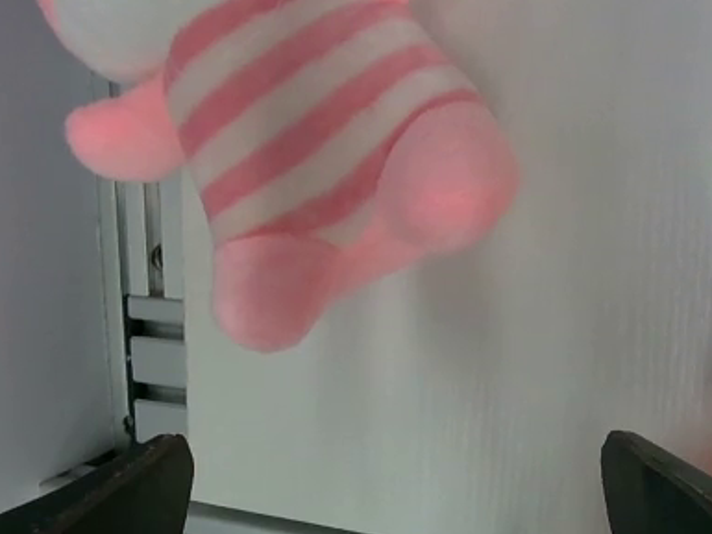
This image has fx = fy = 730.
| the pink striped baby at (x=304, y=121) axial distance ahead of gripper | 9 cm |
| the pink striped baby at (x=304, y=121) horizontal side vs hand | Left |
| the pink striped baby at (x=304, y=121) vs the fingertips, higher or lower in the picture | Higher |
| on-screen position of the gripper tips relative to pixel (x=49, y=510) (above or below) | Above |
